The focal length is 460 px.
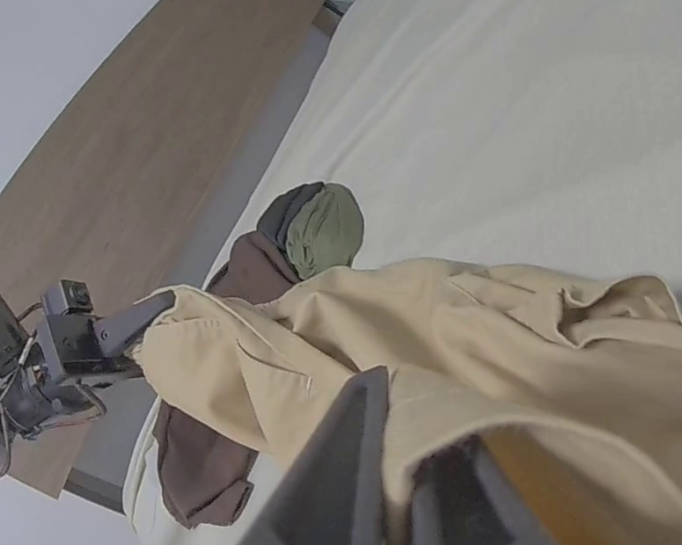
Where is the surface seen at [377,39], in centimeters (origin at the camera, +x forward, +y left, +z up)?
(85.2, -7.1, 47.4)

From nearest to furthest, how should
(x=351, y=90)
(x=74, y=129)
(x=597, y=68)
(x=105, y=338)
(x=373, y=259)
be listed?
(x=597, y=68), (x=105, y=338), (x=373, y=259), (x=351, y=90), (x=74, y=129)

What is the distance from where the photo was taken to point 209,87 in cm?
109.7

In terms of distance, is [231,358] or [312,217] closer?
[231,358]

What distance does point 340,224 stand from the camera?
0.531m

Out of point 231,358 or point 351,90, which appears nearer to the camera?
point 231,358

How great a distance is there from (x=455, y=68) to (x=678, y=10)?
294 mm

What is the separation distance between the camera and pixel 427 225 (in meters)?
0.417

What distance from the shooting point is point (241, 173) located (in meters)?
1.139

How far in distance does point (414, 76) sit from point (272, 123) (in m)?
0.681

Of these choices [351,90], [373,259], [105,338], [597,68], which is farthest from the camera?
[351,90]

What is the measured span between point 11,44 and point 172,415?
3.320 feet

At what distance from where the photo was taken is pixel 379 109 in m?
0.647

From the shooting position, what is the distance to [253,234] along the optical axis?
66.0cm

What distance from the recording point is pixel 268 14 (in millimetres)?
1196

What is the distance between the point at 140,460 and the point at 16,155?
0.711 meters

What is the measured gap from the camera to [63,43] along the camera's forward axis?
992mm

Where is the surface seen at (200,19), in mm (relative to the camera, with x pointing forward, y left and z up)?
(1100, 406, 664)

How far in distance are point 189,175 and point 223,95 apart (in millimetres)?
241

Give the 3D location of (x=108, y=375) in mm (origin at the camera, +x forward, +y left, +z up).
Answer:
(351, 180, -87)

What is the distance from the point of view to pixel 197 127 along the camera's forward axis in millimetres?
1073

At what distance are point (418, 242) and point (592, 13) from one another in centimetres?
26.2

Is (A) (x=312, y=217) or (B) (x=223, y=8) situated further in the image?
(B) (x=223, y=8)
